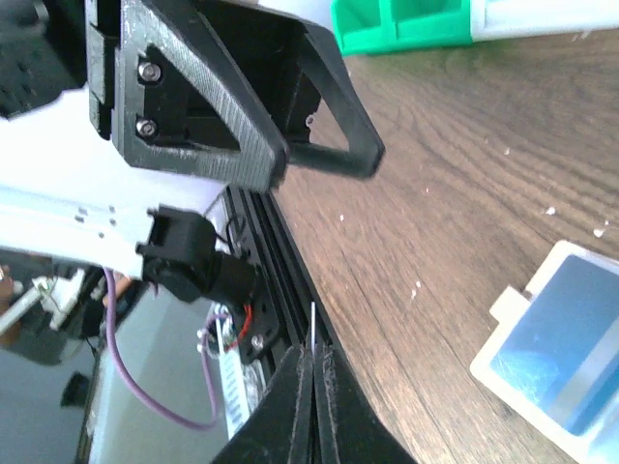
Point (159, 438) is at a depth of 51.4 cm.
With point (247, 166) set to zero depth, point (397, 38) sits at 31.2 cm.
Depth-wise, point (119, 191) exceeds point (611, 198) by 43.8 cm.
